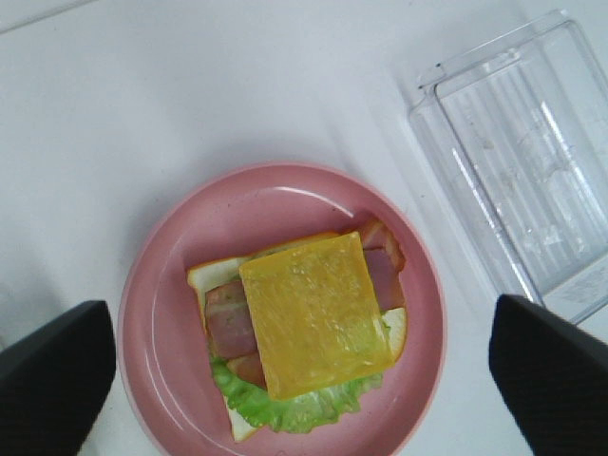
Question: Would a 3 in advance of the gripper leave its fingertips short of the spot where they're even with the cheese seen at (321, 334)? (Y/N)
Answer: Y

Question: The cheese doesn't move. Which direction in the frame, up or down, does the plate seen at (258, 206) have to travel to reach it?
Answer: down

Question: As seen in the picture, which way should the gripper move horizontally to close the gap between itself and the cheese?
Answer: right

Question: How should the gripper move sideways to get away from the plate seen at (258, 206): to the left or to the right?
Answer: right

